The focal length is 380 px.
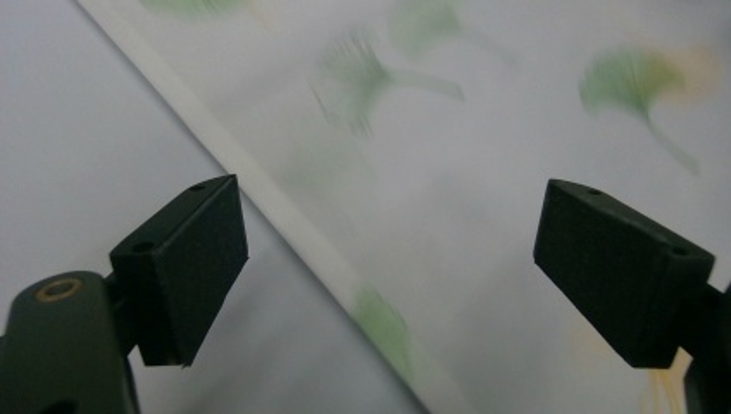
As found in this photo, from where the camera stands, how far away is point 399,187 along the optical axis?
156 millimetres

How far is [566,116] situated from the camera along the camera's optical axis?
0.181 m

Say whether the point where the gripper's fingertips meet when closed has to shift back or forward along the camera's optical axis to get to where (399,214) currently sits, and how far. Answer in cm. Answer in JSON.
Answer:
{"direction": "forward", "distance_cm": 4.0}

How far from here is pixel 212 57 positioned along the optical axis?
6.66 inches

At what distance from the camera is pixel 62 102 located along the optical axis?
153 mm

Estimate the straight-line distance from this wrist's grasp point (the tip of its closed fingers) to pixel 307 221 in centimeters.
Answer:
4.7

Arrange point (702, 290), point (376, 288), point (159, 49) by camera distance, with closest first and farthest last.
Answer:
point (702, 290) < point (376, 288) < point (159, 49)

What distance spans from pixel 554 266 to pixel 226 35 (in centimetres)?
16.9

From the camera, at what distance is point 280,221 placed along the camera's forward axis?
0.144 metres

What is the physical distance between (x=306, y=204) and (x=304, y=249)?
1.8cm

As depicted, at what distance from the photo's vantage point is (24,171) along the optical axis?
0.139 metres

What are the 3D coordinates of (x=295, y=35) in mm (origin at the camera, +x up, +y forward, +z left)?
(83, 180, 34)

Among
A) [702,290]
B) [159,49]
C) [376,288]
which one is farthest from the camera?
[159,49]

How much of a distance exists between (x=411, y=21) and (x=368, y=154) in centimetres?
8.3

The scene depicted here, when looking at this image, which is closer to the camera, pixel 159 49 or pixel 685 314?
pixel 685 314

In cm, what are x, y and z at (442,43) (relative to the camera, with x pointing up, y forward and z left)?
(8.2, 18.8, -3.9)

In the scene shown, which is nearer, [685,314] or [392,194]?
[685,314]

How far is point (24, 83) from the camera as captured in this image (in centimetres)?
15.4

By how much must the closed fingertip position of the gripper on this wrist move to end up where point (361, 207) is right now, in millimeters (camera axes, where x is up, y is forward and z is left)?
(2, 39, 12)

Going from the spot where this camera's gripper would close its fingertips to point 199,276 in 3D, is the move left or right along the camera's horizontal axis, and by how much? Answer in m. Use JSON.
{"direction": "left", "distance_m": 0.046}

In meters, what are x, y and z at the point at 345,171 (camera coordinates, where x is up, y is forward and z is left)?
(0.015, 0.155, 0.008)

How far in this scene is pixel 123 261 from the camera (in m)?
0.066

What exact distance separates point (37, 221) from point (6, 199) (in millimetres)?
14

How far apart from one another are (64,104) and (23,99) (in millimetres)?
15

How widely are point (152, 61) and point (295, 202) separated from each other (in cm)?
9.4

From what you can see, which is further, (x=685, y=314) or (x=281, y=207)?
(x=281, y=207)

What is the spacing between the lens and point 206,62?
0.168 m
